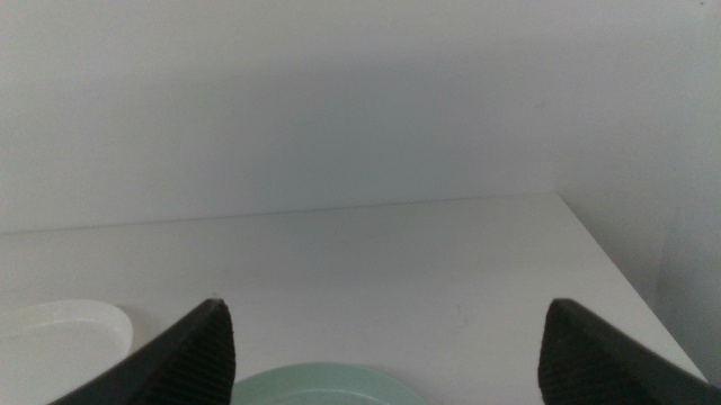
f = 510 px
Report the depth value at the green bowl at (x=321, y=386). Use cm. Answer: 35.6 cm.
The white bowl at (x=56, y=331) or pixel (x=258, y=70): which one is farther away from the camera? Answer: Pixel (x=258, y=70).
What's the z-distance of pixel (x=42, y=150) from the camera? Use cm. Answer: 64.3 cm.
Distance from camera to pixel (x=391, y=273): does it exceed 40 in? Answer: Nope.
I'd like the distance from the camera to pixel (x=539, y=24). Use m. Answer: 0.571 m.
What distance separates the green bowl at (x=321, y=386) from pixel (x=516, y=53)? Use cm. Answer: 43.1 cm.
